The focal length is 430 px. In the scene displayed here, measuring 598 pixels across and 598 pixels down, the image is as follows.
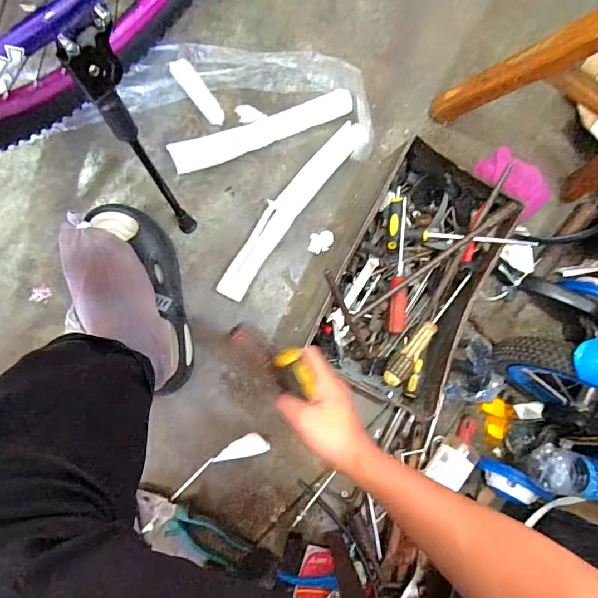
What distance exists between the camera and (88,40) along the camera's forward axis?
382 mm

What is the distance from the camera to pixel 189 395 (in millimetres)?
669

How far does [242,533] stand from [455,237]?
55.2 cm

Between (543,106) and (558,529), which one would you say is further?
(543,106)

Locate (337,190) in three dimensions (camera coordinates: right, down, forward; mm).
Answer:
(61, -174, 690)

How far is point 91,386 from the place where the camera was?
0.342 metres

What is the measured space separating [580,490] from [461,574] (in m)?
0.364

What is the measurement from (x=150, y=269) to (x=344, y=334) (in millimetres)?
300

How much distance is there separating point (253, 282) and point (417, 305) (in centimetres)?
26.1

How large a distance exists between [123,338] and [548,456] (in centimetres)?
59.9

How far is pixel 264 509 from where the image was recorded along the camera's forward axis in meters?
0.671

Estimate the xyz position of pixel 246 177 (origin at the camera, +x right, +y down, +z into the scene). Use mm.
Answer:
(-83, -191, 678)

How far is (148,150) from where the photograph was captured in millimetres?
649

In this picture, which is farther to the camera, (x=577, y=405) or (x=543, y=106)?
(x=543, y=106)

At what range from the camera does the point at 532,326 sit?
0.769 meters

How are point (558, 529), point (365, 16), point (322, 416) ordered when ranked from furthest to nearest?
point (365, 16)
point (558, 529)
point (322, 416)

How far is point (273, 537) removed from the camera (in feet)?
2.200

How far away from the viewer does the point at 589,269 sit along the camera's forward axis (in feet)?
2.502

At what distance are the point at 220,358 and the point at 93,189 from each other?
314 mm

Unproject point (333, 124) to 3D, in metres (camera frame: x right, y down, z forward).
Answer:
(0.056, -0.282, 0.698)

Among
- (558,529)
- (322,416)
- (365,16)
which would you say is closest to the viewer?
(322,416)

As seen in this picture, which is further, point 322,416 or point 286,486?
point 286,486

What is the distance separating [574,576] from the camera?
1.035ft
